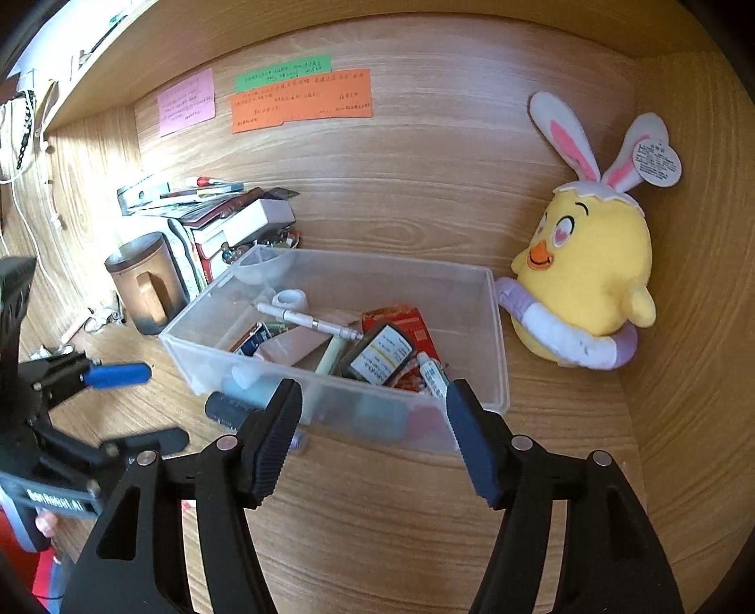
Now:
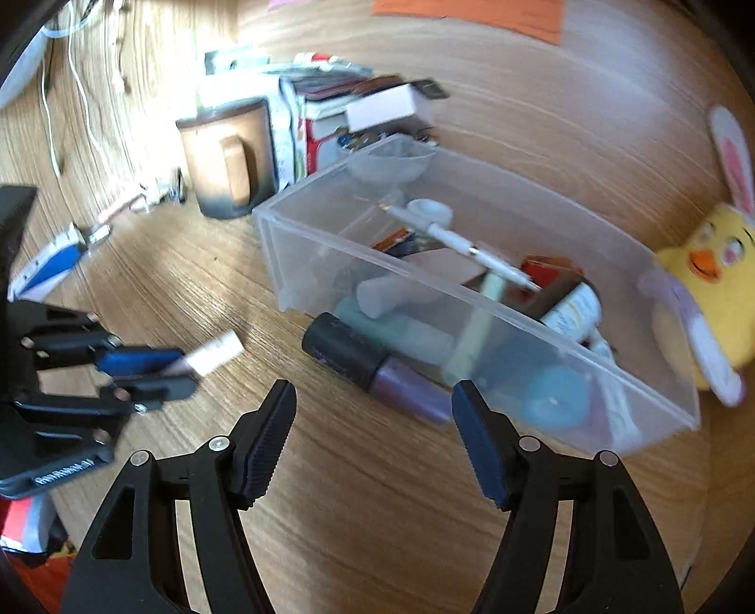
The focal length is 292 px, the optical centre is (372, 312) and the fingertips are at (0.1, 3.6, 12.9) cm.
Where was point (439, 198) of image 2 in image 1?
[300, 283]
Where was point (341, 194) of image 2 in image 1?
[224, 303]
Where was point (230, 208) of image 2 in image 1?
[156, 327]
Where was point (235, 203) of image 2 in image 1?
[157, 323]
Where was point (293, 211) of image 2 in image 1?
[188, 328]
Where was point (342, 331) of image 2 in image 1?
[225, 401]
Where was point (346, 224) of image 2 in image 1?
[230, 325]
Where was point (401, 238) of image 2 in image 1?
[254, 332]
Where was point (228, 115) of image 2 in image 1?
[138, 257]
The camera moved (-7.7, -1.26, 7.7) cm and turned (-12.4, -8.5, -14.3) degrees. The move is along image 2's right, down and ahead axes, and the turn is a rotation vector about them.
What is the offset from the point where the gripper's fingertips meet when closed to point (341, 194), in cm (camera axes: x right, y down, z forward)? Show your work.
Same point in image 1: (224, 303)
Lens distortion: too large to triangulate
Depth by eye ≈ 18.6 cm
Right of the camera ≈ -2.1 cm
Down from the camera ≈ -8.0 cm
Offset = (right, down, depth) - fingertips = (-2.1, -8.0, 18.6) - (0.1, 3.6, 12.9) = (-2.2, -11.6, 5.7) cm
Between the fingers? no
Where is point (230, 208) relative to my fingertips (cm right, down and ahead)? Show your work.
Same point in image 1: (156, 327)
Lens distortion: too large to triangulate
Depth by eye ≈ 24.2 cm
Right of the camera ≈ -13.5 cm
Down from the camera ≈ -9.9 cm
Offset = (right, down, depth) - fingertips = (-13.5, -9.9, 24.2) - (0.1, 3.6, 12.9) = (-13.6, -13.5, 11.3) cm
Between the fingers? no
